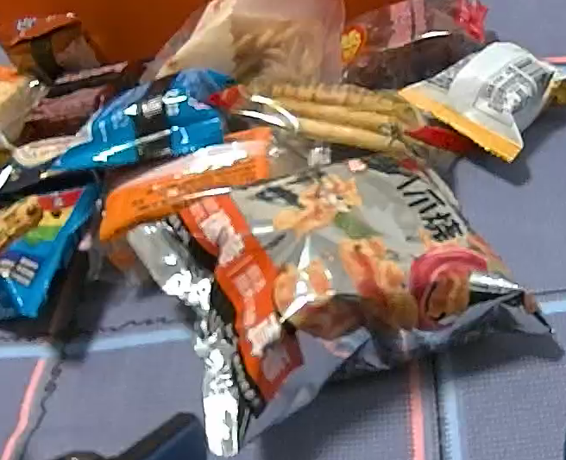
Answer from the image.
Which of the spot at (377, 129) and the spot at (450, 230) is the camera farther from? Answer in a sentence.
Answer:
I'd go with the spot at (377, 129).
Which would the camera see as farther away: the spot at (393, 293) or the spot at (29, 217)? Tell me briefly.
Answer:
Farther: the spot at (29, 217)
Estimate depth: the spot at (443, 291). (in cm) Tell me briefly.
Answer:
Looks like 18.1 cm.
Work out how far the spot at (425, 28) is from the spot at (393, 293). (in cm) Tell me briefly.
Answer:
Straight line: 19.1 cm.
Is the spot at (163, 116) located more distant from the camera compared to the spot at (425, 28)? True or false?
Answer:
false
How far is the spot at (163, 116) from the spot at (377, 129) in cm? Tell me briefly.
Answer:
Just about 9.0 cm.
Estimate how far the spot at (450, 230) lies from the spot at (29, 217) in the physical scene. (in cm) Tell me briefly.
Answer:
Around 17.2 cm.
